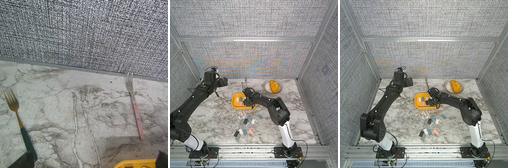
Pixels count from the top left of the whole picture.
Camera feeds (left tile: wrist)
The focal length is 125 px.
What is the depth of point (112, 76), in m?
0.453
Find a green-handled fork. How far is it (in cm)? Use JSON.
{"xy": [25, 137], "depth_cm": 30.4}
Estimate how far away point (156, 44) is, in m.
0.405
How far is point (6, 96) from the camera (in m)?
0.345
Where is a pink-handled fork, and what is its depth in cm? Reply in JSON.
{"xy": [137, 116], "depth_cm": 39.0}
